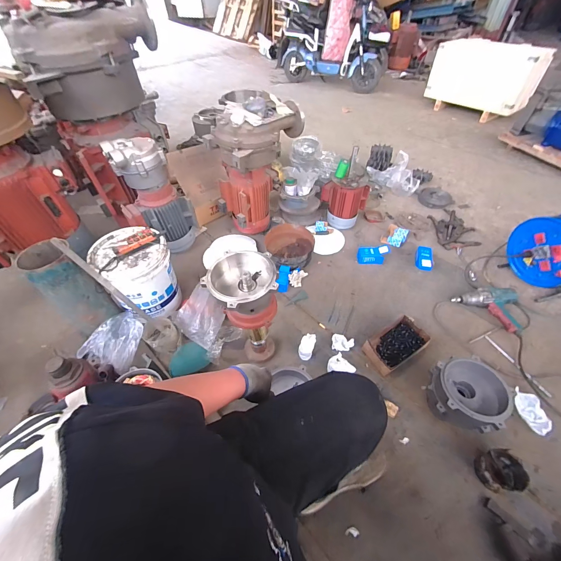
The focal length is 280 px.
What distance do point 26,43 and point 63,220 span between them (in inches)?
25.38

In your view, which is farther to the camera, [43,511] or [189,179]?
[189,179]

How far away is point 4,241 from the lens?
3.909ft

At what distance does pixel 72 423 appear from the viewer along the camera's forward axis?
17.8cm

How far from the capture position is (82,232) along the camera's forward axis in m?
1.397

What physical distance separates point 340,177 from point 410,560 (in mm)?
1447

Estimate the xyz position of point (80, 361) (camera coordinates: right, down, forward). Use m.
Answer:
(-0.620, 0.251, 0.868)

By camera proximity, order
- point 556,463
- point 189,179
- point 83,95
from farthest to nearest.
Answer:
point 189,179 → point 83,95 → point 556,463

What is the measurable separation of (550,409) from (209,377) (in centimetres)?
115.9

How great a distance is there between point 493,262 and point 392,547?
1.309 meters

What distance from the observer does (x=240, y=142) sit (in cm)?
117.4

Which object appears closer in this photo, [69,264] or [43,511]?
[43,511]

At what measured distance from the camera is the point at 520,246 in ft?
4.177

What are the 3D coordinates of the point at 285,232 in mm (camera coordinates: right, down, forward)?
(28, -250, 1447)

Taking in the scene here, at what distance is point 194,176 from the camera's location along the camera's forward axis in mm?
1565

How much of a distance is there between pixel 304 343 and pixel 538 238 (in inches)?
43.48

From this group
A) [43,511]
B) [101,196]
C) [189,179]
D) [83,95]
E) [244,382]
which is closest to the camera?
[43,511]

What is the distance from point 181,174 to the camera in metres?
1.535

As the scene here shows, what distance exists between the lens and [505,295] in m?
1.201

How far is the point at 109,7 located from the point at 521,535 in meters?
2.171

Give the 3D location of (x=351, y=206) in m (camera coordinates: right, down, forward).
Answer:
(0.380, -0.395, 1.486)

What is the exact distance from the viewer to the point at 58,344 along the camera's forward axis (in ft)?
3.708

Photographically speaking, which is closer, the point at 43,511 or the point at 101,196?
the point at 43,511
